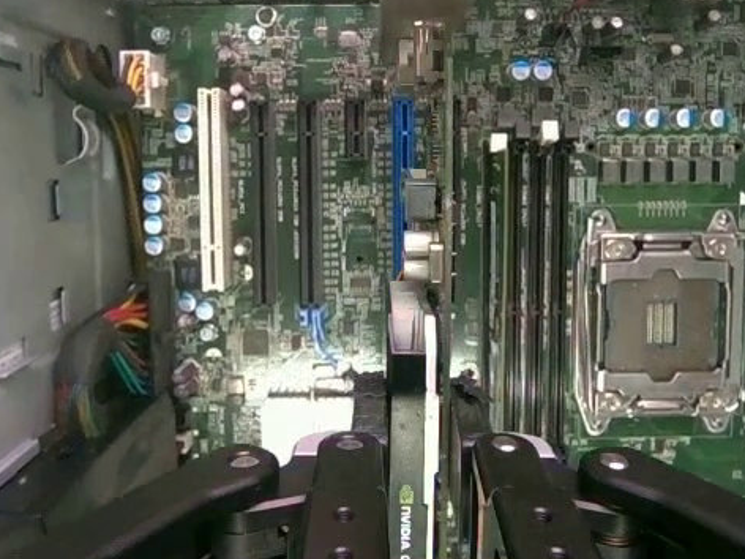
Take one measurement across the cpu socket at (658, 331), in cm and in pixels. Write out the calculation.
True size ≈ 8.3 cm
Edge pixels: (658, 232), (658, 414)
Apparent size = 414 − 232 = 182 px
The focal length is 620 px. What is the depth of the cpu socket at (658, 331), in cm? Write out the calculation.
Depth = focal length × true size ÷ apparent size = 620 × 8.3 ÷ 182 = 28.3 cm
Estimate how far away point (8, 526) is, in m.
0.161
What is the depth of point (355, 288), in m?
0.277
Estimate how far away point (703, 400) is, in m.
0.277
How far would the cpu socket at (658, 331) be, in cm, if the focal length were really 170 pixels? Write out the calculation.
Depth = focal length × true size ÷ apparent size = 170 × 8.3 ÷ 182 = 7.8 cm
